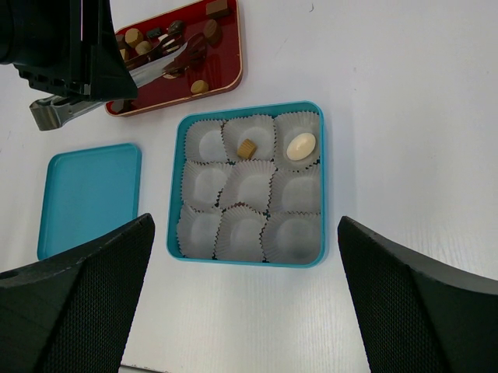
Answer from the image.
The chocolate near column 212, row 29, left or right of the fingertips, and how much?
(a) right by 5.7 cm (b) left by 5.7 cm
(b) left by 5.7 cm
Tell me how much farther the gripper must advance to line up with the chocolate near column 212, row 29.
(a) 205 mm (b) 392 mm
(b) 392 mm
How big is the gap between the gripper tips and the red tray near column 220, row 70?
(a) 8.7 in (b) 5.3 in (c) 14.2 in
(c) 14.2 in
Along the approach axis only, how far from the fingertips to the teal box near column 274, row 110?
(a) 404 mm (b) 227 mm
(b) 227 mm
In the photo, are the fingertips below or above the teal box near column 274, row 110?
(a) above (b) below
(b) below
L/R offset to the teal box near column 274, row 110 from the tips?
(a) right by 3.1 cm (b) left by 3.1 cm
(a) right by 3.1 cm
